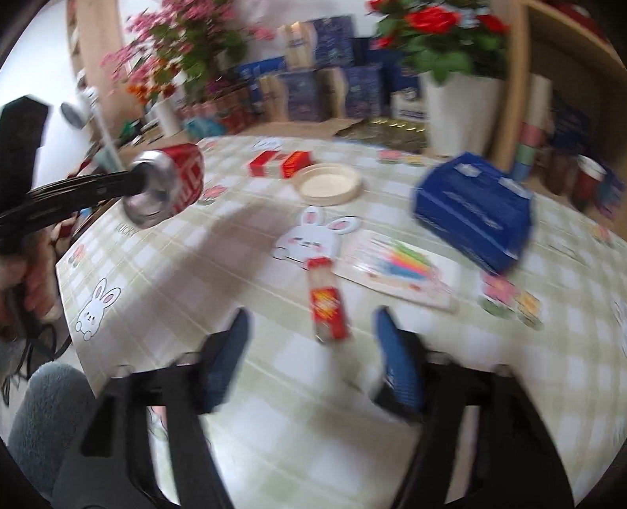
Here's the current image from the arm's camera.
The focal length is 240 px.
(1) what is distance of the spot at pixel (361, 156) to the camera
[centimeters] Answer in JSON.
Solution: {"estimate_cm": 38.1}
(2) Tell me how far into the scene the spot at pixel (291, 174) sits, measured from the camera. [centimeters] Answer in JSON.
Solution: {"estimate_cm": 34.5}
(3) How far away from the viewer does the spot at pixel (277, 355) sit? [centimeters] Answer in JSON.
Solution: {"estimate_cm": 17.5}
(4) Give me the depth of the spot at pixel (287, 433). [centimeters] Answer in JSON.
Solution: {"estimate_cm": 13.2}
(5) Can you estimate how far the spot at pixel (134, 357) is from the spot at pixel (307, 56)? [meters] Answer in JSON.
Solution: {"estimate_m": 0.764}
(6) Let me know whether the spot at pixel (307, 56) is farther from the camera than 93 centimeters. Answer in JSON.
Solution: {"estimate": false}
